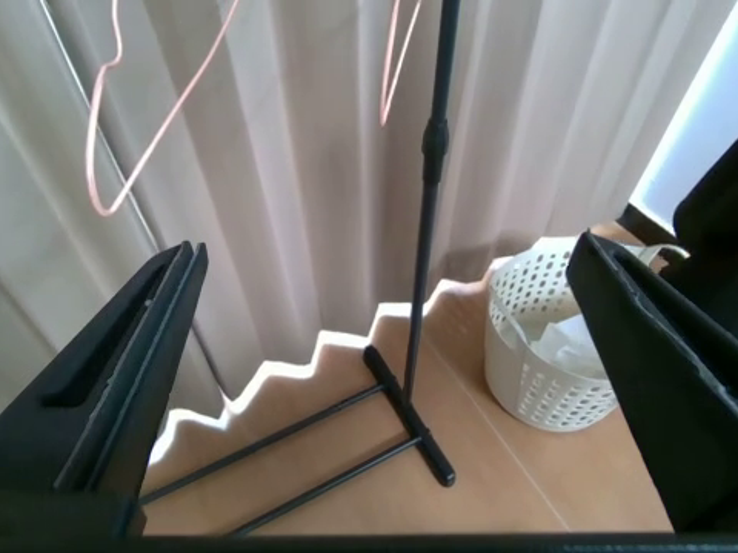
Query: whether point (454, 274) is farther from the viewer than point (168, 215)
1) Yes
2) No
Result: 1) Yes
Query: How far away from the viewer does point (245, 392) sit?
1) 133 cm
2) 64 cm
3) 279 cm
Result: 1) 133 cm
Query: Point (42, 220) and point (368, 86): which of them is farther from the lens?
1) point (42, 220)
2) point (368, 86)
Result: 2) point (368, 86)
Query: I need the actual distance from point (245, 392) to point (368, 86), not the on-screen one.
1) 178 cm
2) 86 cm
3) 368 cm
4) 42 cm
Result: 2) 86 cm
